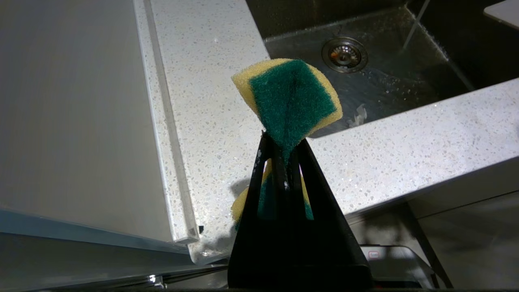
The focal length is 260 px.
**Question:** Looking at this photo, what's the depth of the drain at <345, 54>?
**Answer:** Roughly 65.5 centimetres.

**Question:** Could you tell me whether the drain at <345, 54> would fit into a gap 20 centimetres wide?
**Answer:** Yes.

